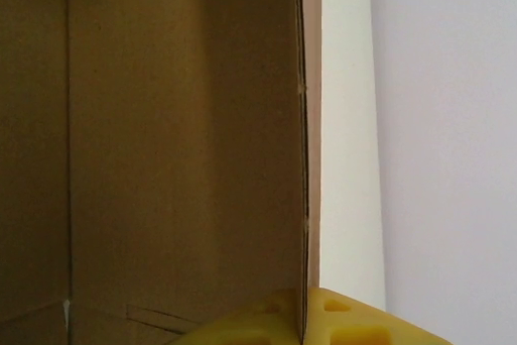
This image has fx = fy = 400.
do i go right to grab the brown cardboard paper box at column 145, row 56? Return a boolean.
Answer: False
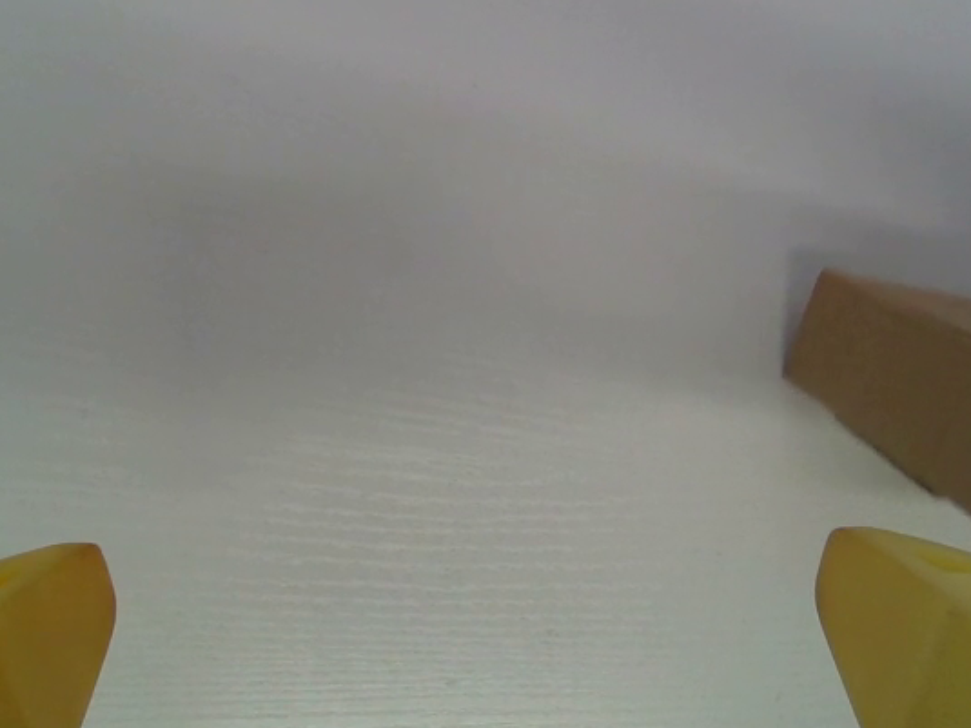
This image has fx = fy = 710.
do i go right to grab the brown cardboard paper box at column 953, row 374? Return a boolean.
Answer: True
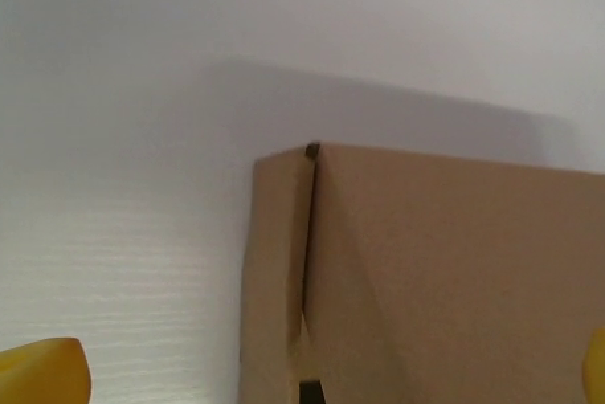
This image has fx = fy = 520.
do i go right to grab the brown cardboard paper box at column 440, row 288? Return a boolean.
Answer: True
